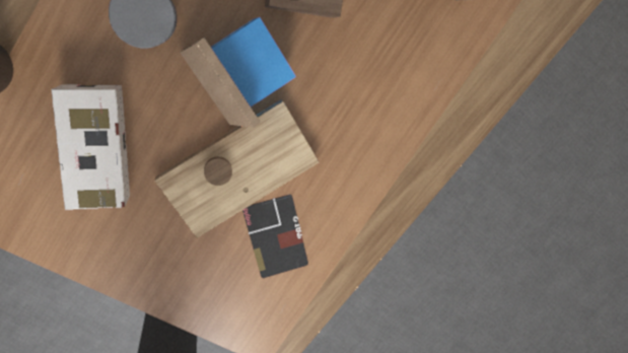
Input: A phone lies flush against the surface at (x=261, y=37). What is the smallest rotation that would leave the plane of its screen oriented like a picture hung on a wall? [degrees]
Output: 90°.
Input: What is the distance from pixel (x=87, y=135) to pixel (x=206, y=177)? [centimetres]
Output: 11 cm.
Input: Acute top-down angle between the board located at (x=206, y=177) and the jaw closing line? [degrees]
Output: 33°.
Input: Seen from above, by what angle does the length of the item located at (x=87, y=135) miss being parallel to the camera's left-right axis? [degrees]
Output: 88°.
